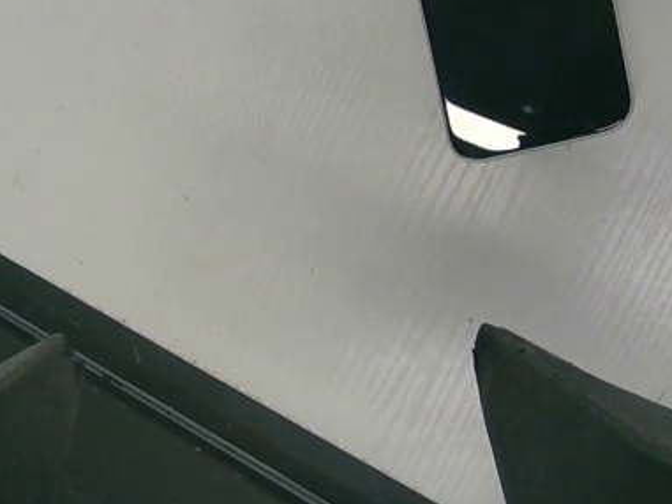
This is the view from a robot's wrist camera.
I'm trying to tell which is farther from the camera, pixel (129, 464) or pixel (443, 23).
pixel (129, 464)
I'm trying to tell which is farther from the camera, pixel (662, 200) or pixel (214, 469).
pixel (214, 469)
What distance is pixel (216, 411) from the camera at in millimeters?
340
Q: distance between pixel (351, 69) and pixel (443, 23) in millimeters?
43
Where along the depth axis is pixel (404, 497), counting from the camera in millimeters?
317
For this image, determine the depth of pixel (351, 69). I need it in millimeters.
303
What is the true 3D distance from pixel (216, 411) to pixel (214, 469) in millimeters?
30
